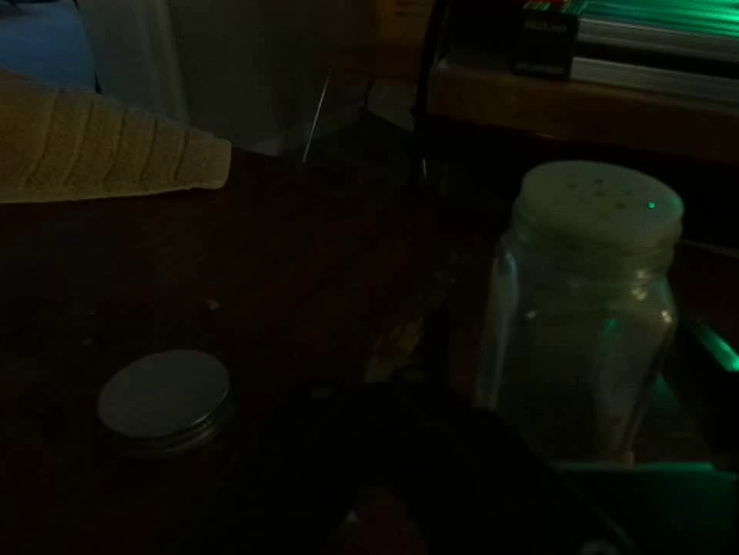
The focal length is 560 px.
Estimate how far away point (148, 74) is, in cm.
178.4
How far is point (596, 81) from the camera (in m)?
0.35
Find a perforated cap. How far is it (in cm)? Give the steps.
Position in the image: (600, 210)
Edge pixels: (522, 187), (680, 221)
Apparent size = √((680 − 522)² + (221 − 187)²) = 162 px
Physical size ≈ 3.8 cm
Distance from the camera = focal length × physical size ÷ apparent size = 560 × 3.8 ÷ 162 = 13.1 cm
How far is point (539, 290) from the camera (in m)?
0.14
